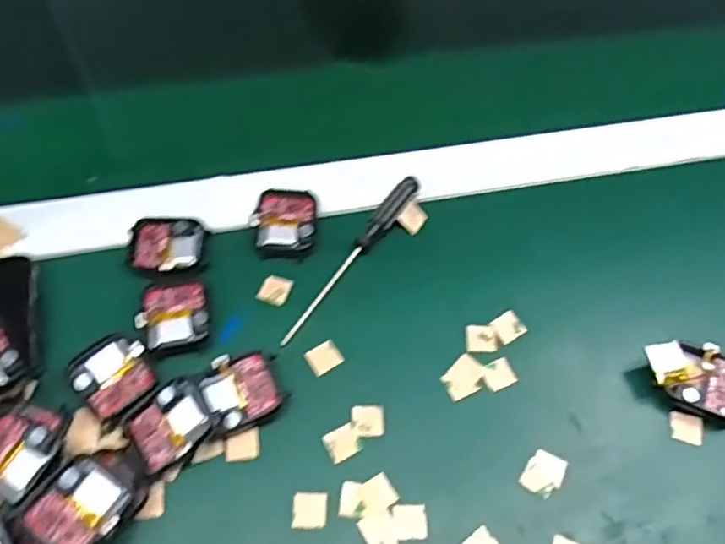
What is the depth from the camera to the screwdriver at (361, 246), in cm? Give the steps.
Opposite edges: (415, 178), (279, 346)
Real size across the line of sight ≈ 12.7 cm
Apparent size = √((415 − 279)² + (346 − 178)²) = 216 px
Focal length ≈ 640 px
Depth = focal length × real size / apparent size = 640 × 12.7 / 216 = 37.6 cm
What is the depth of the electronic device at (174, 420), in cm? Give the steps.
Opposite edges: (132, 441), (204, 403)
Real size across the line of sight ≈ 4.1 cm
Apparent size = √((204 − 132)² + (441 − 403)²) = 81 px
Depth = focal length × real size / apparent size = 640 × 4.1 / 81 = 32.4 cm
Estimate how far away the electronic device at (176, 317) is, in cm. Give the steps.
Opposite edges: (133, 319), (210, 319)
Real size across the line of sight ≈ 4.2 cm
Apparent size = 210 − 133 = 77 px
Depth = focal length × real size / apparent size = 640 × 4.2 / 77 = 34.9 cm
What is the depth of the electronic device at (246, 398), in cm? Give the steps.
Opposite edges: (205, 404), (276, 377)
Real size across the line of sight ≈ 3.9 cm
Apparent size = √((276 − 205)² + (404 − 377)²) = 76 px
Depth = focal length × real size / apparent size = 640 × 3.9 / 76 = 32.8 cm
